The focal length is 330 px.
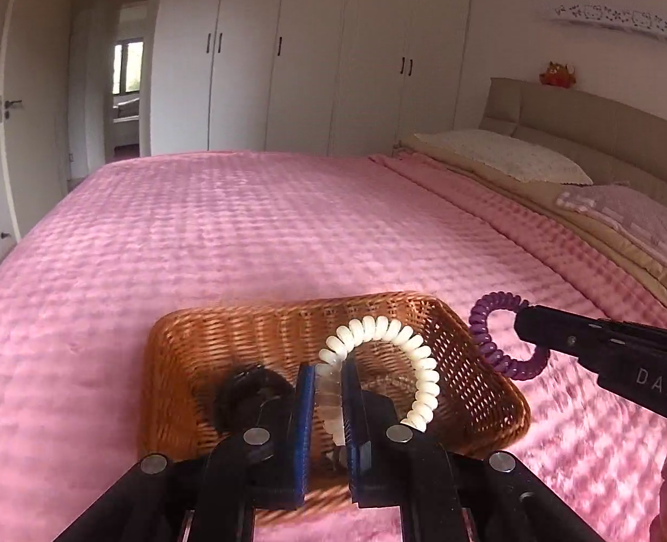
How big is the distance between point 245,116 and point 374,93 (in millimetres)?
853

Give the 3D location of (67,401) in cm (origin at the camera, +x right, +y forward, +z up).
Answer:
(-25.0, 21.9, -11.8)

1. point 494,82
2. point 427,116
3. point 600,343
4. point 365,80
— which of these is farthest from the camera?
point 427,116

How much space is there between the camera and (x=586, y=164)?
43.73 inches

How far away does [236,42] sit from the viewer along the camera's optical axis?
1.533 m

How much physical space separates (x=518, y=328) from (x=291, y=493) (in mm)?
151

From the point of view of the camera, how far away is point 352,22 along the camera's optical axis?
5.495 ft

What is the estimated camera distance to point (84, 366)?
0.850 feet

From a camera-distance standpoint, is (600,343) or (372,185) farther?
(372,185)

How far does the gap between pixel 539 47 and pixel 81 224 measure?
2.294 metres

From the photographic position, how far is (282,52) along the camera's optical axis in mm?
1662

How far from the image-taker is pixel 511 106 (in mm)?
1496

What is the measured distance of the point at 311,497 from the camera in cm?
15.4

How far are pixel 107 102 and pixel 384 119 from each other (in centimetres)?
310.9

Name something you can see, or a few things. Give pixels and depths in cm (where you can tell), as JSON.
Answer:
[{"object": "wicker basket", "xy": [179, 364], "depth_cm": 25.8}, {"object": "white spiral coil band", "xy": [409, 347]}, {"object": "pink bedspread", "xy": [222, 235], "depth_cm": 55.2}, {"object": "purple band", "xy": [485, 340]}]

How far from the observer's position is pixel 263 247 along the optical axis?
0.529 m

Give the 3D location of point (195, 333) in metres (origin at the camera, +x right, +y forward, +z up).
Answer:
(-0.125, 0.279, -0.056)

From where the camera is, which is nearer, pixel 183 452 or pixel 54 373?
pixel 183 452
